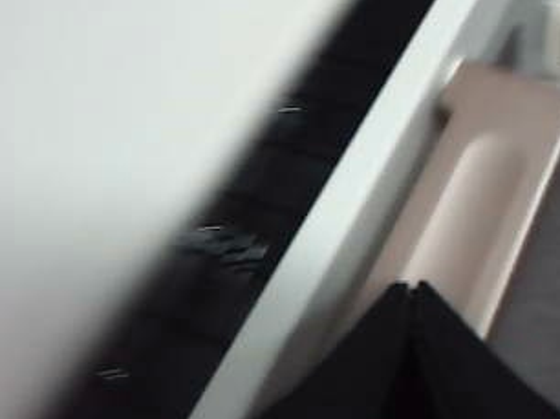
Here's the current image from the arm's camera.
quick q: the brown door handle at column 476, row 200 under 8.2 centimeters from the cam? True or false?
False
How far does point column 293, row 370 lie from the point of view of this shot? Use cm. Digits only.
13.5
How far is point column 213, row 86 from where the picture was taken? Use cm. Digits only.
15.7
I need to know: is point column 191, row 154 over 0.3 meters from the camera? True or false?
False
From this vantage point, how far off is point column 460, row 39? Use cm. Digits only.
16.6
